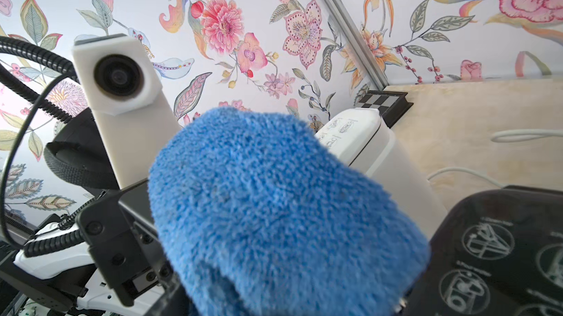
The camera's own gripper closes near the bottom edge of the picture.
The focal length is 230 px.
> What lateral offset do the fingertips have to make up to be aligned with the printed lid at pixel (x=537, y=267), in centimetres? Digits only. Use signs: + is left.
-13.3
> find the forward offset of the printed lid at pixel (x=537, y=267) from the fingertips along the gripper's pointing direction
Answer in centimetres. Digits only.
2.0
